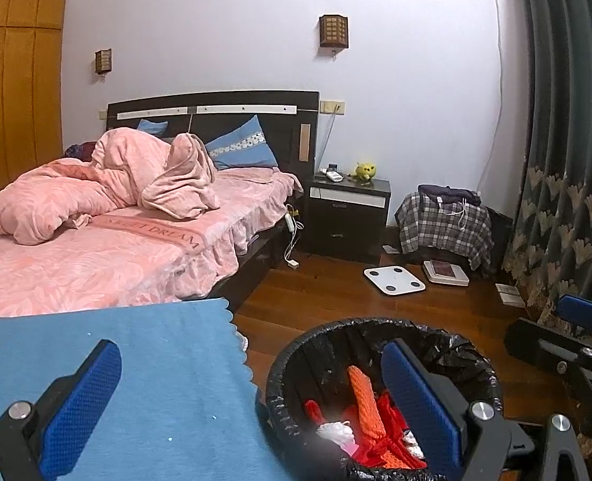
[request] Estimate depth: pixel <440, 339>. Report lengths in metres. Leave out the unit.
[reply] 0.49
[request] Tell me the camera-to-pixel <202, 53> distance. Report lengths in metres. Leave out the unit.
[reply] 2.17
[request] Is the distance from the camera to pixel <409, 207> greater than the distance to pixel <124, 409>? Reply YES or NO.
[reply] YES
